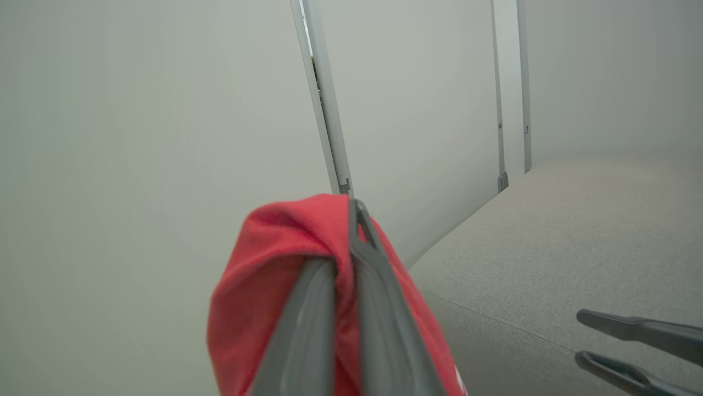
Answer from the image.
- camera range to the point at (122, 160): 43.8 centimeters
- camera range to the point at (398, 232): 95.2 centimeters
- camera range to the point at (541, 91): 124.8 centimeters
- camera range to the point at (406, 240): 98.7 centimeters
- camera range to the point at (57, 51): 37.2 centimeters
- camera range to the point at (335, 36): 69.7 centimeters
